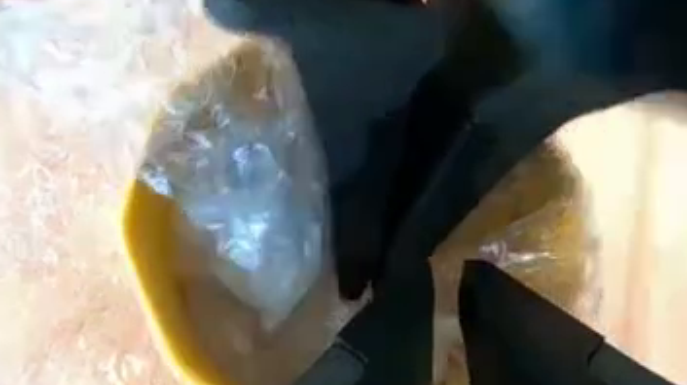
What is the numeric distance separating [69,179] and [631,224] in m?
0.222

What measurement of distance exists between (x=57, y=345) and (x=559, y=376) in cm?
17.7

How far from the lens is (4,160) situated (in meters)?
0.227

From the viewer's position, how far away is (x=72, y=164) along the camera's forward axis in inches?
8.98

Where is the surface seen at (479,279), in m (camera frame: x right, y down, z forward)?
(0.021, 0.013, 0.095)

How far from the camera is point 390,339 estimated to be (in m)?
0.074

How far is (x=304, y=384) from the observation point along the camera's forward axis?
6.5 centimetres

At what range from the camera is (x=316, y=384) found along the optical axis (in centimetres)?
6.5

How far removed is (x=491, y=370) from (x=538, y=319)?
0.033 ft

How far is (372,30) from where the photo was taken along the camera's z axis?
86 mm

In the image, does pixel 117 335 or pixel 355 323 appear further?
pixel 117 335

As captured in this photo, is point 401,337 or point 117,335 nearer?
point 401,337

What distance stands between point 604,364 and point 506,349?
0.041 ft

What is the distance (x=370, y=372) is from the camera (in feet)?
0.218

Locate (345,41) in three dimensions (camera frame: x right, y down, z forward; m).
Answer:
(0.000, -0.021, 0.087)

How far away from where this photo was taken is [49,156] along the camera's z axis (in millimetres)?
229

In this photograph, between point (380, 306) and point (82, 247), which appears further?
point (82, 247)

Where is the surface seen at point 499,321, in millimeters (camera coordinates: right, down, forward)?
(20, 17, 80)

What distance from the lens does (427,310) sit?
0.277 feet

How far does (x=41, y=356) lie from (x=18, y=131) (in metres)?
0.084

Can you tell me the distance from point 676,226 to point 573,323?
22.0 cm
